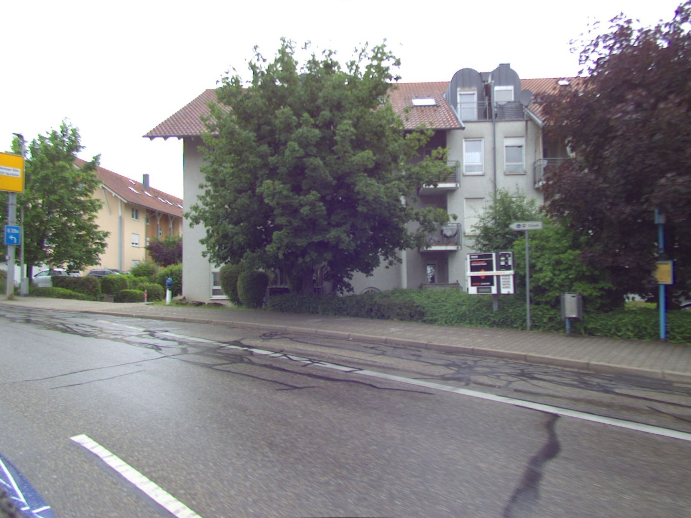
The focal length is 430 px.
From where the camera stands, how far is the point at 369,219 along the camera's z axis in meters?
12.9

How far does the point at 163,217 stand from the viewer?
177ft

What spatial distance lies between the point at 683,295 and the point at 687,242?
1.31m

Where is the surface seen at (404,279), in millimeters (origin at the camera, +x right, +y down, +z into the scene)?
(2743, 918, 20020)

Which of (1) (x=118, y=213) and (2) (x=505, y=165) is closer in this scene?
(2) (x=505, y=165)

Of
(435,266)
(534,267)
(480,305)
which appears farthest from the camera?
(435,266)

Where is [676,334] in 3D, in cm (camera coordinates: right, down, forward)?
(681, 150, 882)

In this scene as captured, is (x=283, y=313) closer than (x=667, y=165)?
No

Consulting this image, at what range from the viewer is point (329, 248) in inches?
511

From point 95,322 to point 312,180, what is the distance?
7.72 meters

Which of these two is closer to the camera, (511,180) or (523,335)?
(523,335)

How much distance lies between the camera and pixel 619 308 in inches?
389

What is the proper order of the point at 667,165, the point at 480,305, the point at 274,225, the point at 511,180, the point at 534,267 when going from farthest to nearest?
the point at 511,180
the point at 274,225
the point at 480,305
the point at 534,267
the point at 667,165

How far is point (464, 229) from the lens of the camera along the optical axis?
782 inches

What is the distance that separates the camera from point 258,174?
12.7 meters

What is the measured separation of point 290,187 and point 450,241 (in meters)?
10.2

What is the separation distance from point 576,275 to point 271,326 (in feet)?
25.5

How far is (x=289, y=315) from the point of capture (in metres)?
14.2

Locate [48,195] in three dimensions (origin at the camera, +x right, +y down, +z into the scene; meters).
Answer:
(-17.52, -3.64, 25.48)

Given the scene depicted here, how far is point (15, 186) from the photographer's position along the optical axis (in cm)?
2132

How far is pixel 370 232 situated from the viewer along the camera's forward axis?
12.5 m

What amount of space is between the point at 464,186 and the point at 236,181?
11.7 meters

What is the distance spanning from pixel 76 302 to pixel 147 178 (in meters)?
40.4
